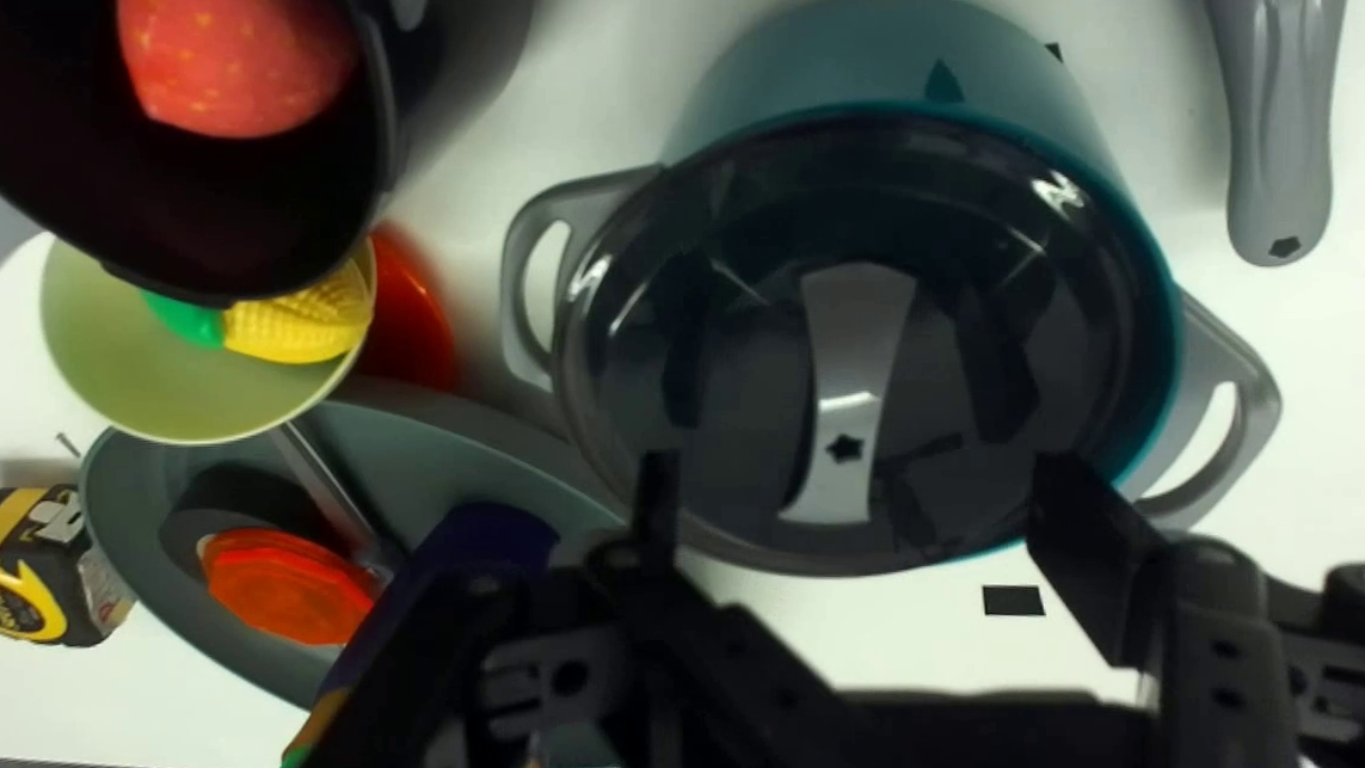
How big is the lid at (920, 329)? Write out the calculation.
Actual size: about 11.1 cm
Edges: (567, 409), (1165, 274)
Size in pixels = sqrt((1165 - 567)^2 + (409 - 274)^2) = 613 px
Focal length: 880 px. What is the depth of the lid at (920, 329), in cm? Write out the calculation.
Distance = focal length * actual size / size in pixels = 880 * 11.1 / 613 = 15.9 cm
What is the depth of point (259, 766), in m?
0.54
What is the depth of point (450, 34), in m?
0.15
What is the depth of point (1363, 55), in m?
0.19
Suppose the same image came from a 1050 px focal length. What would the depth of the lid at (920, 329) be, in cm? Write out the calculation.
Distance = focal length * actual size / size in pixels = 1050 * 11.1 / 613 = 19.0 cm
